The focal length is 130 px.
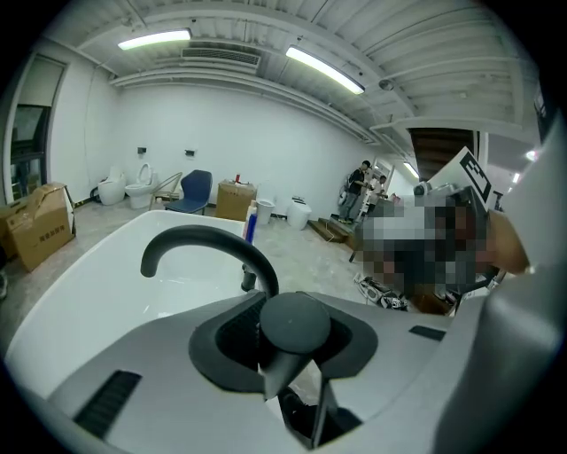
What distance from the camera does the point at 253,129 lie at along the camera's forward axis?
223.7 centimetres

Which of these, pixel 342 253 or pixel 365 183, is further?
pixel 365 183

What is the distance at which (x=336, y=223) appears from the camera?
3.236 m

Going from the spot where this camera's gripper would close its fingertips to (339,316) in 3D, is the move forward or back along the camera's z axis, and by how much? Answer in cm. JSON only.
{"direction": "back", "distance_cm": 3.9}

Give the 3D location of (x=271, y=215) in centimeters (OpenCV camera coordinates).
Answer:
(-19.4, -27.5, 314.1)

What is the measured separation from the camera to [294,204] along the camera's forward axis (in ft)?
9.209

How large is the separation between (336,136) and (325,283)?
319.7 cm

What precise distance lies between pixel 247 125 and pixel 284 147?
87.4cm

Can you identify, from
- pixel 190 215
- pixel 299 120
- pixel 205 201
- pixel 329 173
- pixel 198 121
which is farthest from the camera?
pixel 329 173

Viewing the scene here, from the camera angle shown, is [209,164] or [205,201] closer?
[205,201]

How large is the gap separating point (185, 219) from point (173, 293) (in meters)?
0.498

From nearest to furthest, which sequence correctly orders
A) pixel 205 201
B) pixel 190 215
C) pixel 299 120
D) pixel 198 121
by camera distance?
pixel 190 215 < pixel 205 201 < pixel 198 121 < pixel 299 120

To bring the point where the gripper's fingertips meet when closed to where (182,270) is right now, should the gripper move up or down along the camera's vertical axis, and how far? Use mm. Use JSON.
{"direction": "down", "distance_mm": 250}

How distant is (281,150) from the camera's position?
2551 millimetres

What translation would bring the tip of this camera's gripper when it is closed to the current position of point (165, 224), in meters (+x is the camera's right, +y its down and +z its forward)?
(-0.780, -0.071, 0.625)

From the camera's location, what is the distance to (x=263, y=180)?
273.0 cm

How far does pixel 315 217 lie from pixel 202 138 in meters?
3.172

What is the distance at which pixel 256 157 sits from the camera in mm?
2492

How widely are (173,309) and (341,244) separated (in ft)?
9.238

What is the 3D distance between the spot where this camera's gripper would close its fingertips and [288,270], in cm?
148.5

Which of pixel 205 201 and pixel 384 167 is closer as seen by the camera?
pixel 205 201

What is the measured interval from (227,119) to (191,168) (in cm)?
119.4

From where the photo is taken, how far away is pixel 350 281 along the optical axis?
5.015 ft

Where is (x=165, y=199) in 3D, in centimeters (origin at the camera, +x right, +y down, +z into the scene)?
(-243.8, -58.8, 228.9)

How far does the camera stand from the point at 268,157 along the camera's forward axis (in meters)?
2.552

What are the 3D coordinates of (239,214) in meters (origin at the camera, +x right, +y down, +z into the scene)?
(-0.648, -0.216, 2.093)

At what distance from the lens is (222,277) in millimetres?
898
